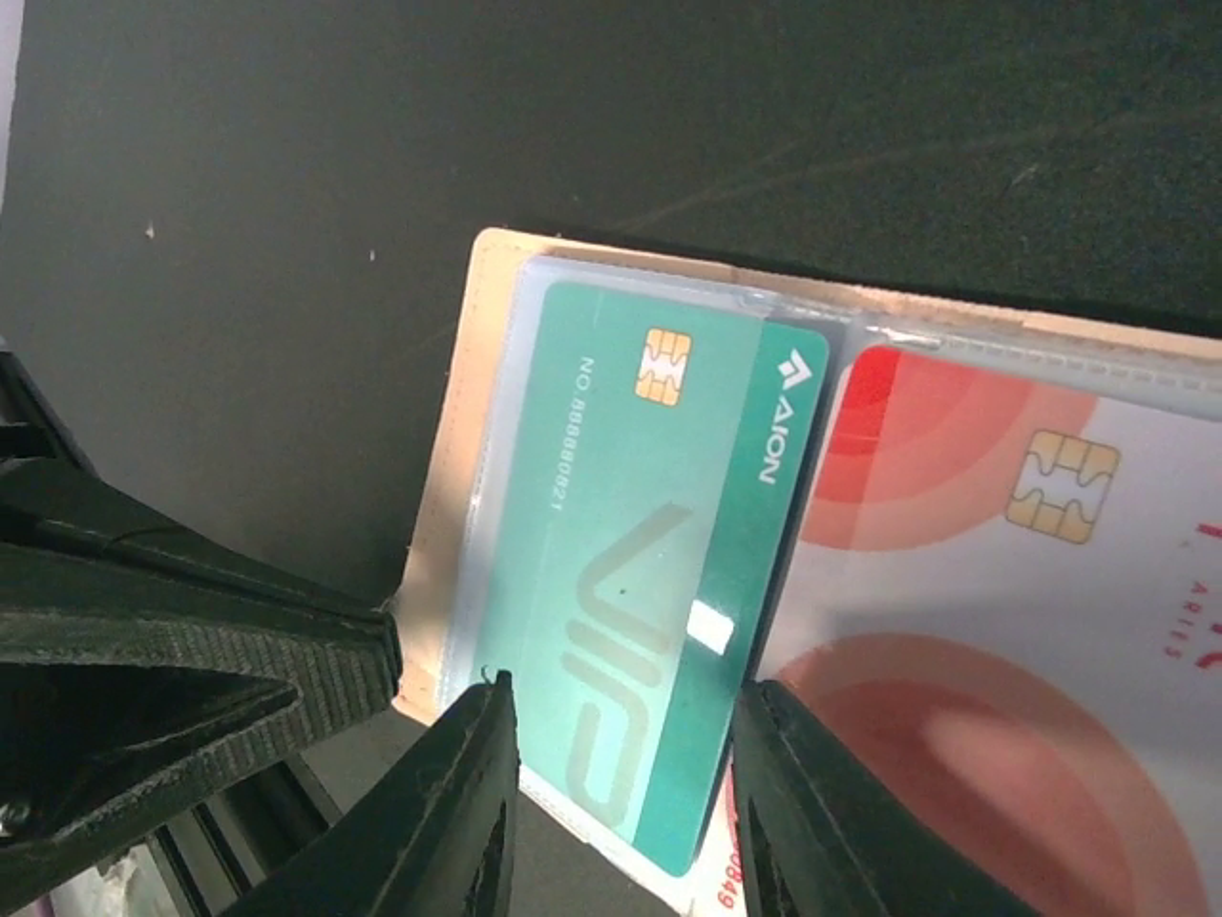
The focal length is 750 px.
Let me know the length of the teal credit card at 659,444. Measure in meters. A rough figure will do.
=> 0.08
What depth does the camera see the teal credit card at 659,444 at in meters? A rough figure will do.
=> 0.12
